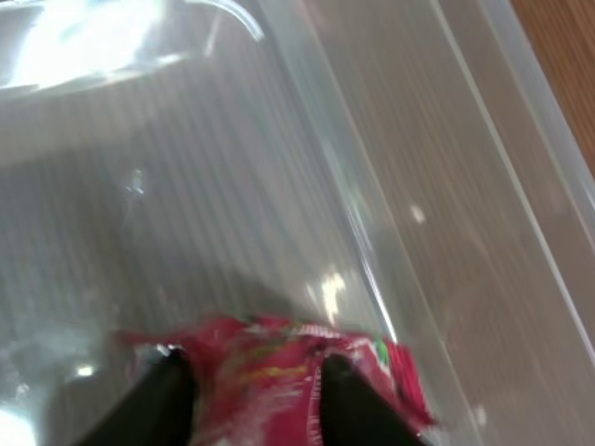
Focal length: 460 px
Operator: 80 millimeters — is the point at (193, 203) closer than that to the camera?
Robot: No.
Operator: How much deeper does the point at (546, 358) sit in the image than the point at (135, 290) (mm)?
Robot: Roughly 62 millimeters.
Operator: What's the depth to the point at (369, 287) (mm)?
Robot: Roughly 207 millimeters.
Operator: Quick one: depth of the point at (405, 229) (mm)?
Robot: Roughly 221 millimeters.
